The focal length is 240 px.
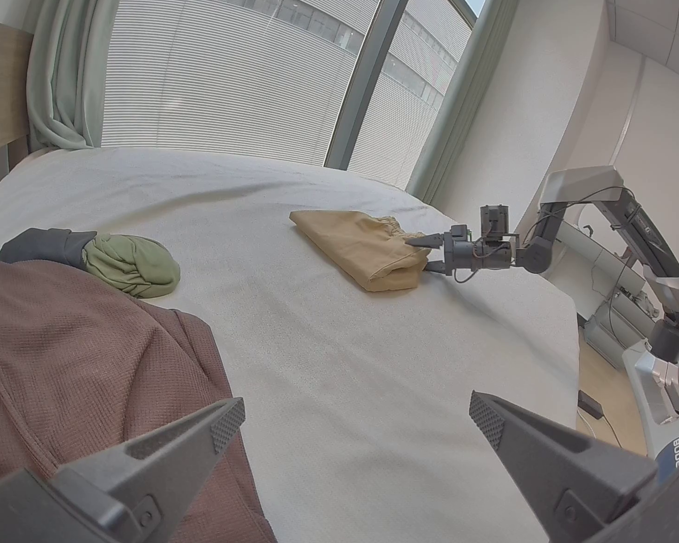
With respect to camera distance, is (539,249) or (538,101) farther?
(538,101)

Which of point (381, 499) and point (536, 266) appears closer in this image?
point (381, 499)

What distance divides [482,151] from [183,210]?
7.156 ft

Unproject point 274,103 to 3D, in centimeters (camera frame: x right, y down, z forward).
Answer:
(-35.7, -89.5, 111.7)

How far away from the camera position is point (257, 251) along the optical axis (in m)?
0.390

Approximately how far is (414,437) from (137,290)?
341mm

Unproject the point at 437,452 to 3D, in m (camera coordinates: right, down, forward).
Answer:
(0.095, 0.179, 0.189)

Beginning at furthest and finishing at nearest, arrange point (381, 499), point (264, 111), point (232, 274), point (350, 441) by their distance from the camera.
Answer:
point (264, 111), point (232, 274), point (350, 441), point (381, 499)

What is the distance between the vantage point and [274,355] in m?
0.243

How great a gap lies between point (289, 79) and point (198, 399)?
146.1cm

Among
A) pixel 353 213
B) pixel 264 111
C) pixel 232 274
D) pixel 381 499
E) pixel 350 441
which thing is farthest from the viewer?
pixel 264 111

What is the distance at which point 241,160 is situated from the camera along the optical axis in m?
0.938

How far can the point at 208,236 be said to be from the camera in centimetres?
38.1

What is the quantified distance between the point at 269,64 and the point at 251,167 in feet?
2.114

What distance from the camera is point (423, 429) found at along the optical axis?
209 millimetres

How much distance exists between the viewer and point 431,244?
0.473 metres

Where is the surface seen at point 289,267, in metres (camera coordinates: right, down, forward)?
(-0.080, -0.007, 0.383)

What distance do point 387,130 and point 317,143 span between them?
517 mm

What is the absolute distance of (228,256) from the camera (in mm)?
354

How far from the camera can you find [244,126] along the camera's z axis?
1.101 m

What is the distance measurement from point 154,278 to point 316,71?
4.713 ft

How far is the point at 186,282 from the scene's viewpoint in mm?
283

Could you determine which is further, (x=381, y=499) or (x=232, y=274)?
(x=232, y=274)
